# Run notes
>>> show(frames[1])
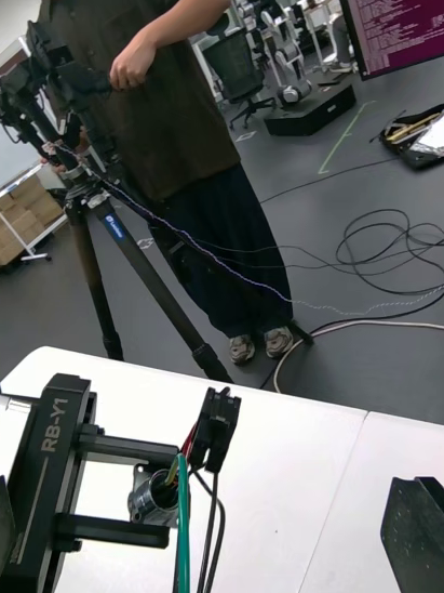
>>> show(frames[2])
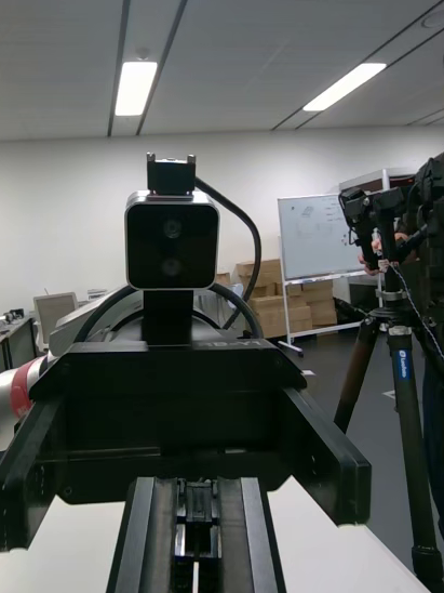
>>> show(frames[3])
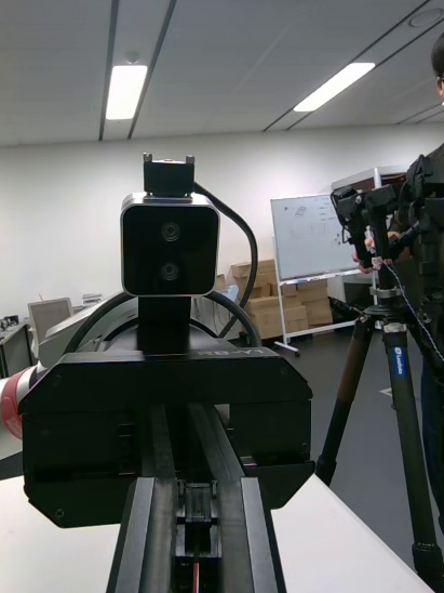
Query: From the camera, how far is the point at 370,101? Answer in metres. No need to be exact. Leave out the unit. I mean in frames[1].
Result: 3.6
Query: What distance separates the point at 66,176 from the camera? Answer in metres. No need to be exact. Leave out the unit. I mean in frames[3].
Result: 4.9
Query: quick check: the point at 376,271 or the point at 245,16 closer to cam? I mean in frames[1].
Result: point at 376,271
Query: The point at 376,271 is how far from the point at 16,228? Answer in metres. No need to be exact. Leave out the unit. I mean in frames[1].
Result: 3.9
